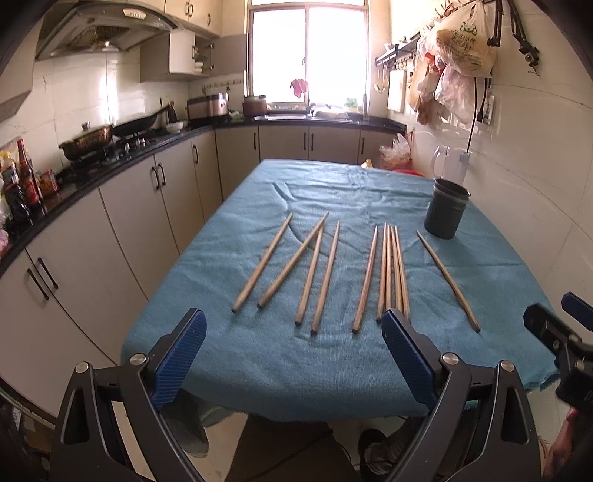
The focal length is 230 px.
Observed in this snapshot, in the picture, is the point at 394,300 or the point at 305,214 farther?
the point at 305,214

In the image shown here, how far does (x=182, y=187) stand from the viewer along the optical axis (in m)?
1.235

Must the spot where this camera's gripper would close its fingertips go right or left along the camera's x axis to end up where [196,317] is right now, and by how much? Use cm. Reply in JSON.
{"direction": "left", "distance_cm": 4.7}

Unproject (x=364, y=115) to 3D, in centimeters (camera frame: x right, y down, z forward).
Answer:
(61.8, -116.3, 171.4)

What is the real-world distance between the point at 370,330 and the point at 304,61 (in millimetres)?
2286

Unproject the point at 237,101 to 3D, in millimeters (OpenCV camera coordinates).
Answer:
(-554, -1397, 1815)

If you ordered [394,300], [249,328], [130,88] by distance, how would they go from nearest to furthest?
[249,328]
[394,300]
[130,88]

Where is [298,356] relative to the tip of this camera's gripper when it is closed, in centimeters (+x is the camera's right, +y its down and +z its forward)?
(0.4, 7.0, 7.2)

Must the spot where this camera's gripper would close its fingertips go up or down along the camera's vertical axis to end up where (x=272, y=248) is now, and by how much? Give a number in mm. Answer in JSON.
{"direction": "up", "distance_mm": 33}

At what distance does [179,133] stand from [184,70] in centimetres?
68.2

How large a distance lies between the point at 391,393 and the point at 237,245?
0.289 meters

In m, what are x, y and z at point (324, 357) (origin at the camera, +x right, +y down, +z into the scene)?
(0.029, 0.106, 0.202)

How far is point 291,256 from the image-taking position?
13.05 inches

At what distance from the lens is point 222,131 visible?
4.987 ft

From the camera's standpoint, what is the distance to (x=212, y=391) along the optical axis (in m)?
0.179

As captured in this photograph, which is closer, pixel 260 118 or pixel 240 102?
pixel 260 118

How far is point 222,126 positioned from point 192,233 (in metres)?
0.836

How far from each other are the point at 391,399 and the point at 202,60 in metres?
2.580

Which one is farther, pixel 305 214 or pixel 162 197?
pixel 162 197

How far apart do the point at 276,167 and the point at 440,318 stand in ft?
1.979

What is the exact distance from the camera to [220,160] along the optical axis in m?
1.662

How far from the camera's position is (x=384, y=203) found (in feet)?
1.603

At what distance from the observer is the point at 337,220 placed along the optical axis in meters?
0.423

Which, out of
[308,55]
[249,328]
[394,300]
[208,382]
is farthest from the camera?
[308,55]

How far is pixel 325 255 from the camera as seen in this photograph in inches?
13.21

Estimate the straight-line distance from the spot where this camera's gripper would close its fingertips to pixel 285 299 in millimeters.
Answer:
137

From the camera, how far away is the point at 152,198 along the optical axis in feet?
3.167
